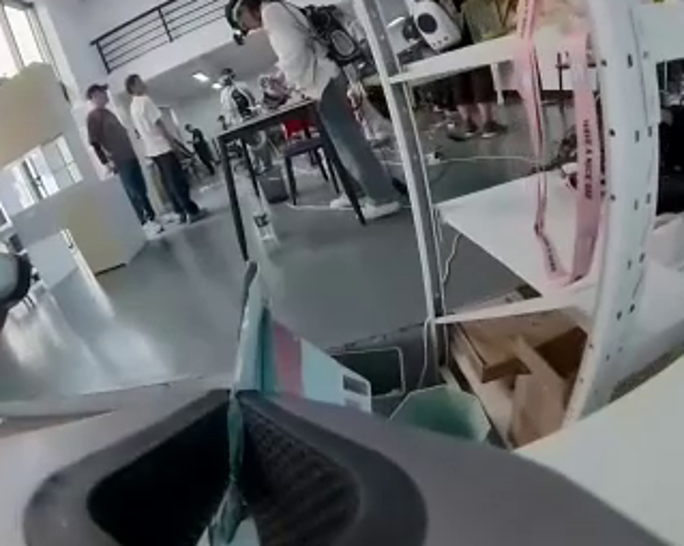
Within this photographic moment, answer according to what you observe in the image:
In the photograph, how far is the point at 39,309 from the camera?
6.141 feet

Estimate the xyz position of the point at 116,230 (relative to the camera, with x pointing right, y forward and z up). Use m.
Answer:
(-1.928, 2.324, 0.348)

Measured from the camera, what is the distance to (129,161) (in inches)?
105.28

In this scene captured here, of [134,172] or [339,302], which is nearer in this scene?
[339,302]

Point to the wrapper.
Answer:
(256, 324)

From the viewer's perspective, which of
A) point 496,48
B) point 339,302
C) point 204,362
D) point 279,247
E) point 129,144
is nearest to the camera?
point 496,48

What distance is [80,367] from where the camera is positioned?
1.17 m

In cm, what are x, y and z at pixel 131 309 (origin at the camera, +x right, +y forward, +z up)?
(-118.8, 160.3, -24.4)

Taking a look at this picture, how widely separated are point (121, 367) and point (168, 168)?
2.21 meters

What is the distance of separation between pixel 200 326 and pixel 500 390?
1138mm

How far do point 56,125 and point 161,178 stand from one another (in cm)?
113.1

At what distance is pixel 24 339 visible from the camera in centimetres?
148.7

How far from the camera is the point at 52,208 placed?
2.00 metres

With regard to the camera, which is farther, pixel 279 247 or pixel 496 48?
pixel 279 247

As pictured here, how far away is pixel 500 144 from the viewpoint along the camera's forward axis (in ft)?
8.27

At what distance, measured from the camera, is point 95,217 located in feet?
7.04

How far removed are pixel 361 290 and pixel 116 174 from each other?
2.80m

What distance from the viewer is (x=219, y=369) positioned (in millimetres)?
1065
